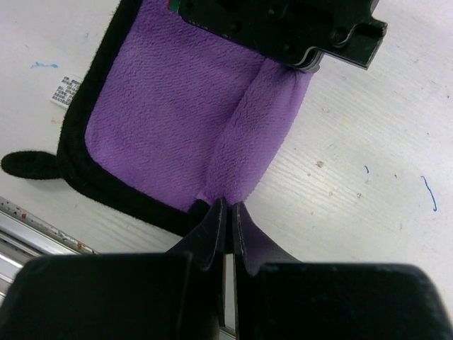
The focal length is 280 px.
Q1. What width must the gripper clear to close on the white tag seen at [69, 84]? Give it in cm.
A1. 1.2 cm.

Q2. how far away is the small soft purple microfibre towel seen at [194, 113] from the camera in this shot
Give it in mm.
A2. 163 mm.

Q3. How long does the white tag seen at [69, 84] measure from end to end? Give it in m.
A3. 0.020 m.

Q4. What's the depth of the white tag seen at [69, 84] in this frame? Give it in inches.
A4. 6.7 in.

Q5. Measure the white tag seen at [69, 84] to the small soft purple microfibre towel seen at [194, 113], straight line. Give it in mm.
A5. 82 mm.

